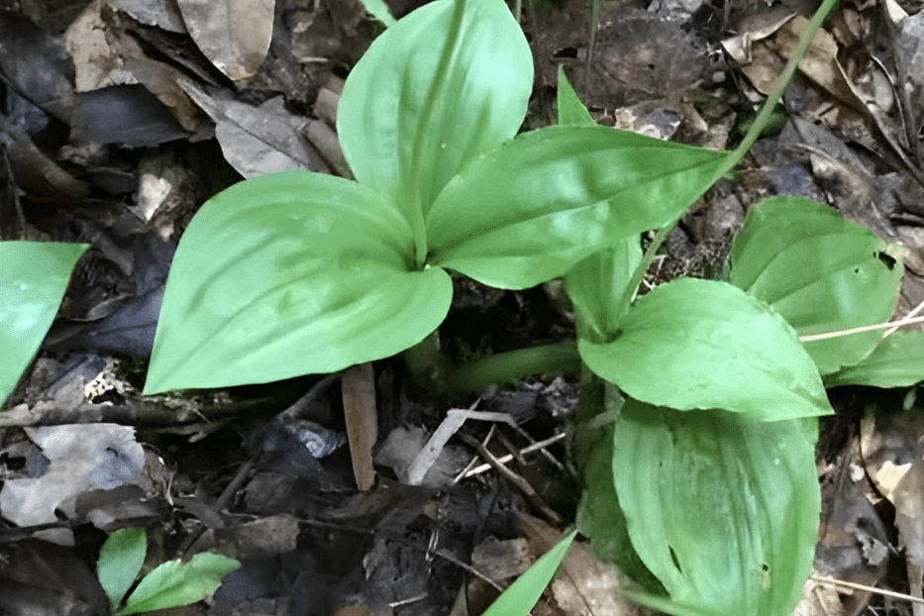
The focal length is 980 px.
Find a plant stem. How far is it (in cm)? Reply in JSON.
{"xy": [442, 73], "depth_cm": 24.1}
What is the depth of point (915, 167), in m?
0.403
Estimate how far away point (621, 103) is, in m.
0.397
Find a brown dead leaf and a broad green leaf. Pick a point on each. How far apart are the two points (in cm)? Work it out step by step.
Brown dead leaf: pixel (258, 134), depth ≈ 32.3 cm
Broad green leaf: pixel (291, 284), depth ≈ 23.7 cm
Offset across the image ≈ 5.7 cm
Depth offset = 32.3 − 23.7 = 8.6 cm
Straight-line distance = √(offset across the image² + depth offset²) = √(5.7² + 8.6²) = 10.3 cm
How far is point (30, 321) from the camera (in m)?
0.241
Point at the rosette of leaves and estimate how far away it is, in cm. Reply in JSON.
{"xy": [410, 209], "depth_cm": 26.8}
